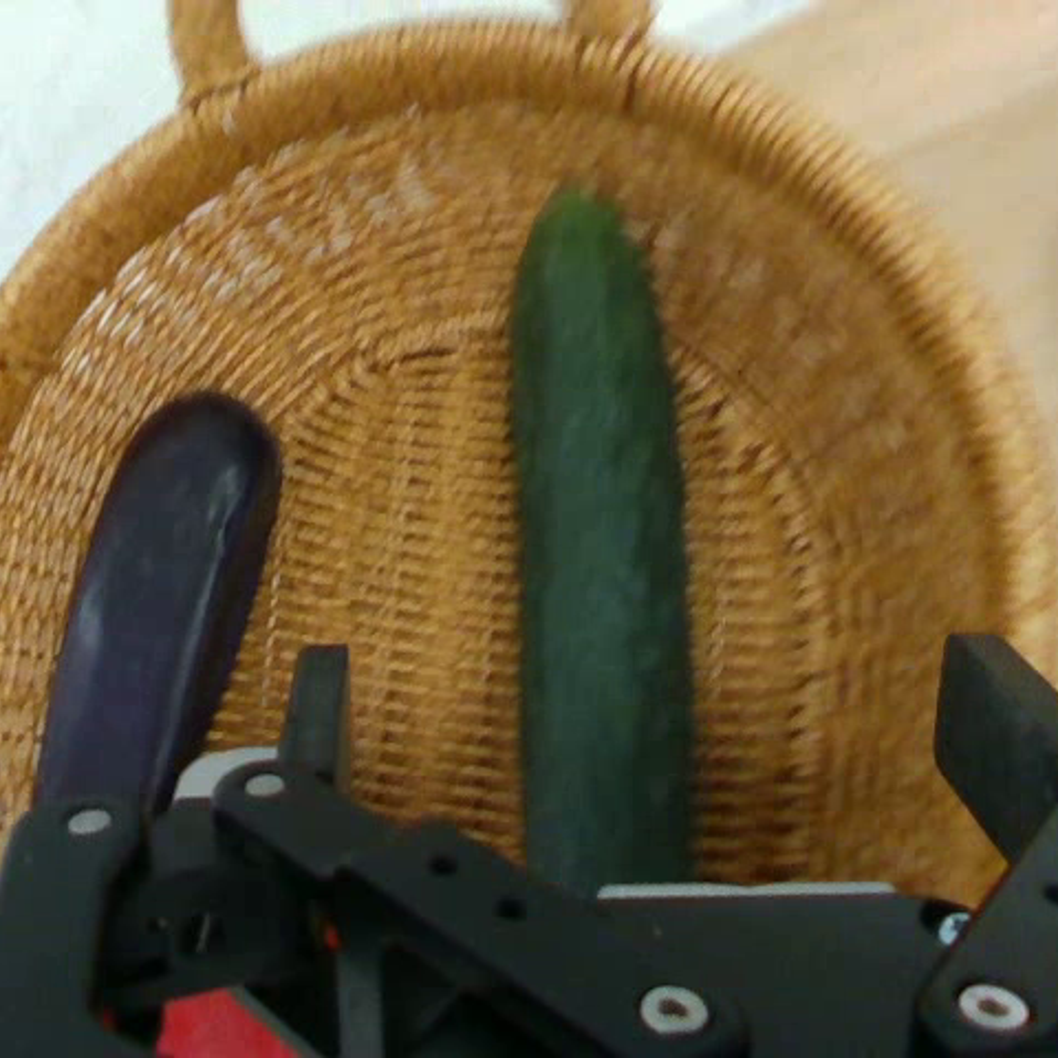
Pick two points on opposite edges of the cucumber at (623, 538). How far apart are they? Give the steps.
Real span ≈ 3.5 cm
Edges: (521, 541), (684, 537)
Span in pixels = √((684 − 521)² + (541 − 537)²) = 163 px
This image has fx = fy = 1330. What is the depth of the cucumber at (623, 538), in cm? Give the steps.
Depth = focal length × real span ÷ span in pixels = 1330 × 3.5 ÷ 163 = 28.6 cm
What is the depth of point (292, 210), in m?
0.33
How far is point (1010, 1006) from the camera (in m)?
0.09
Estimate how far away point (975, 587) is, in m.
0.24
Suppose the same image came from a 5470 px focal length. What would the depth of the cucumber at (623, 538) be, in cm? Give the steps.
Depth = focal length × real span ÷ span in pixels = 5470 × 3.5 ÷ 163 = 117.5 cm
